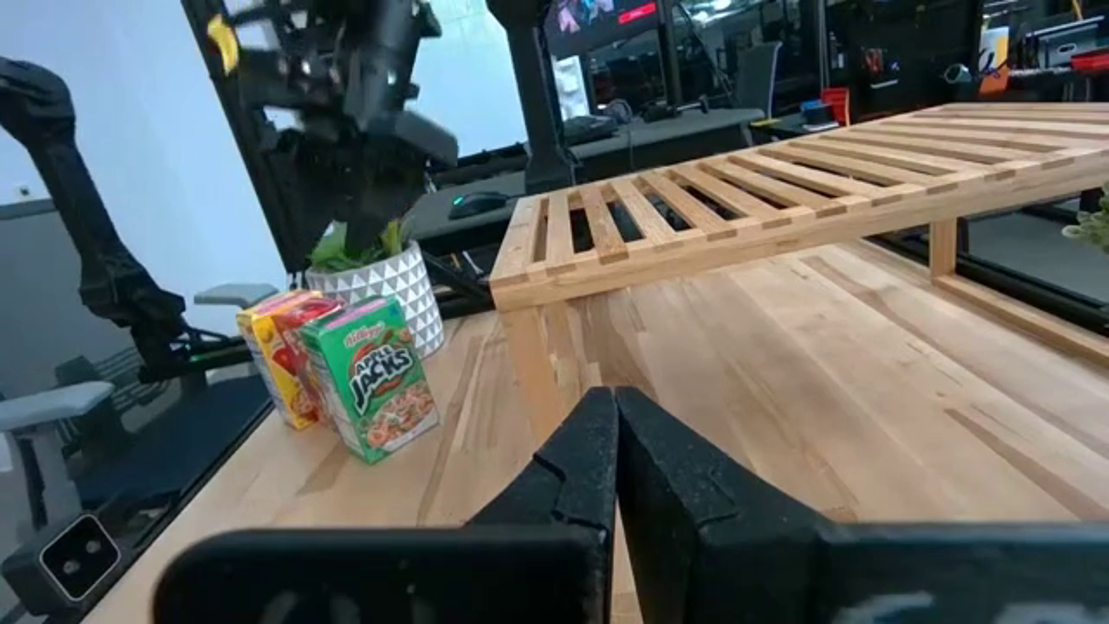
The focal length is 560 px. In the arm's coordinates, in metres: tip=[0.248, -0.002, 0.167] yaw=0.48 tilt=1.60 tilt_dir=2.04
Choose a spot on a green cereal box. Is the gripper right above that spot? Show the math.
Green cereal box: at (378, 404)
Where the gripper would land: below the image
Gap right in the image ~ -0.196 m
Gap up in the image ~ 0.319 m
Image right, in the arm's axes = (cos(yaw), sin(yaw)) = (cos(0.48), sin(0.48)) = (0.887, 0.462)
Image up, in the arm's axes = (-sin(yaw), cos(yaw)) = (-0.462, 0.887)
Move = gap right * image right + gap up * image up = -0.196 * (0.887, 0.462) + 0.319 * (-0.462, 0.887) = (-0.321, 0.192) m
New position = tip + move = (0.248, -0.002) + (-0.321, 0.192) = (-0.073, 0.190) m
Length of the move = sqrt((-0.321)**2 + 0.192**2) = 0.374 m
Lined up (within 0.02 m)? 0.374 >= 0.02, so no
